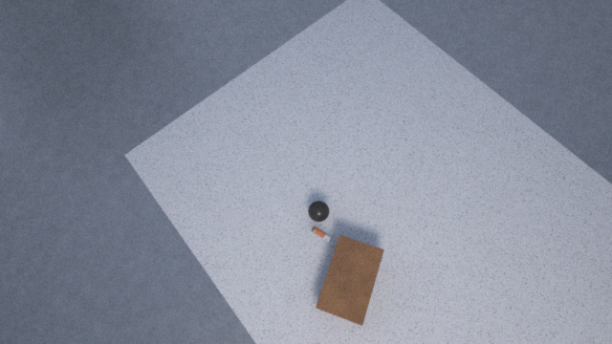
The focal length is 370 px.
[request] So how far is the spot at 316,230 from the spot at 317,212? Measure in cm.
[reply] 6.5
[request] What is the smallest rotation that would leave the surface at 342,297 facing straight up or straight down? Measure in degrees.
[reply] 0
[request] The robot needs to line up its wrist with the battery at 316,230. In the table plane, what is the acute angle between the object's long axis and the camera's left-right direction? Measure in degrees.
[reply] 33
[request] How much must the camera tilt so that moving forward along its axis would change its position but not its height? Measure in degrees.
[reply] 68
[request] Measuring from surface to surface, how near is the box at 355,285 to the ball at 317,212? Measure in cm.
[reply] 7.0
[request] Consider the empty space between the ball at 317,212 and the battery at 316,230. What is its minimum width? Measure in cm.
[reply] 1.6
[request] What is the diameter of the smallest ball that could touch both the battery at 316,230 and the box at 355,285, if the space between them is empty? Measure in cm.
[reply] 2.3
